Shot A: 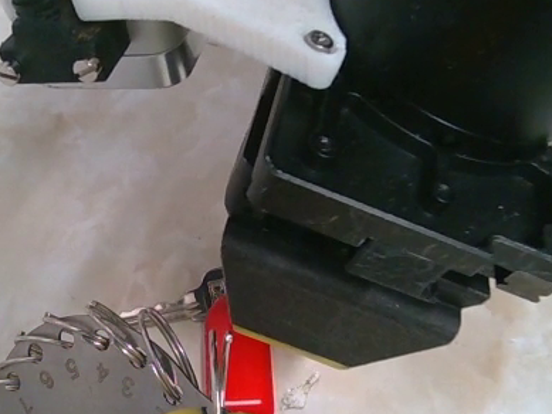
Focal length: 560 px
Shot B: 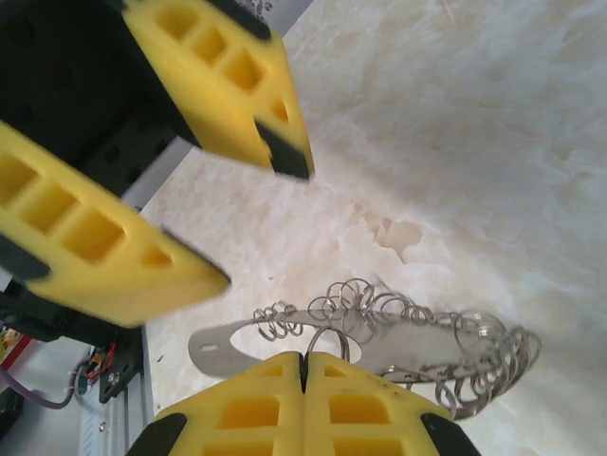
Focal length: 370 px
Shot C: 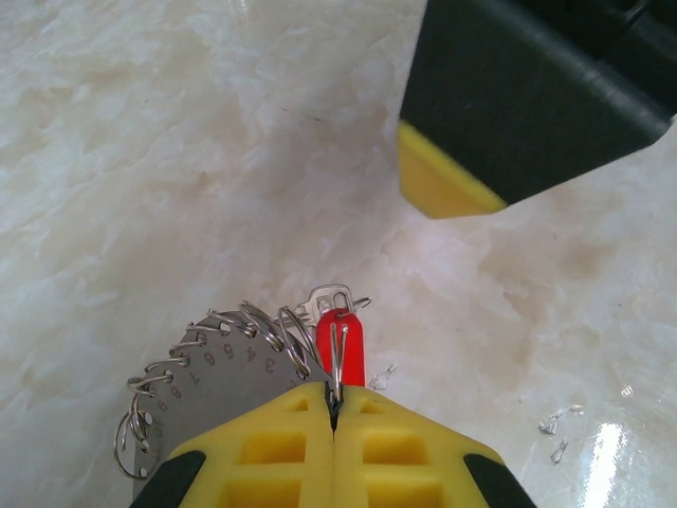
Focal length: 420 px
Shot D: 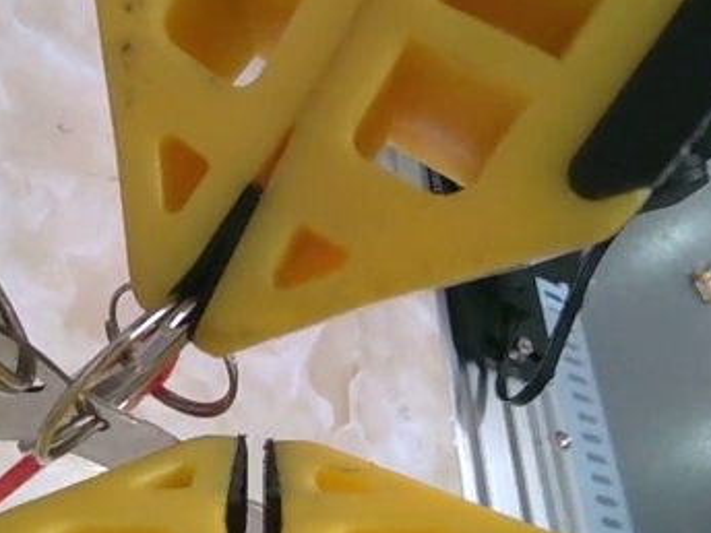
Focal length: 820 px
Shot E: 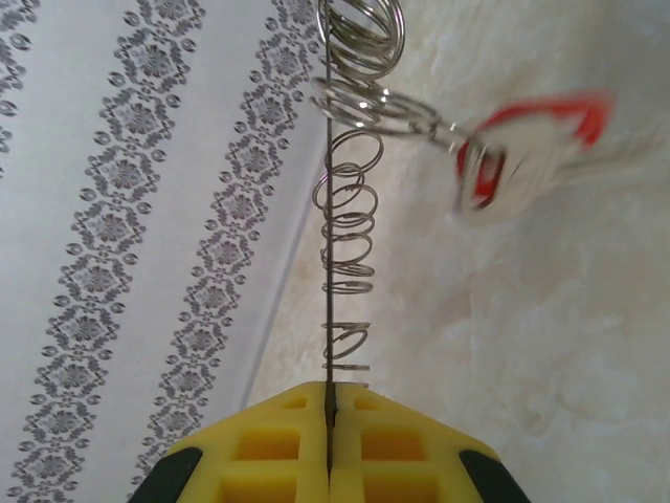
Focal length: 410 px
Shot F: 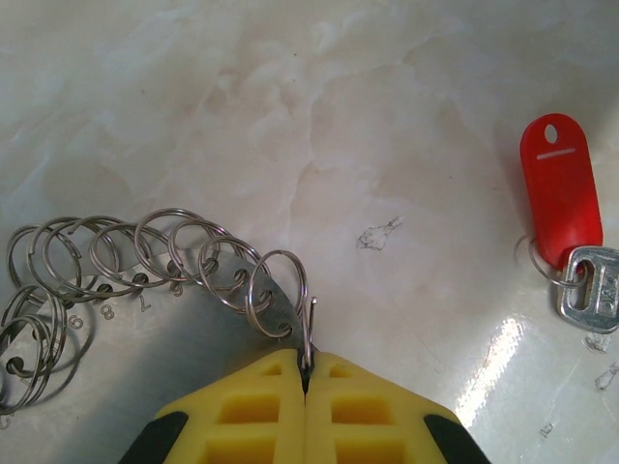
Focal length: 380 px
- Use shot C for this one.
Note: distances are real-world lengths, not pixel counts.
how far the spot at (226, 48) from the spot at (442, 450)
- ~31.7 centimetres
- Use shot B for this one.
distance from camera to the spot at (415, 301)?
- ~23.2 centimetres
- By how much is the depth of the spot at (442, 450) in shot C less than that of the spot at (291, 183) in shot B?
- 33.0 centimetres
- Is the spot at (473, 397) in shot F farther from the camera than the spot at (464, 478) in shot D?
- no
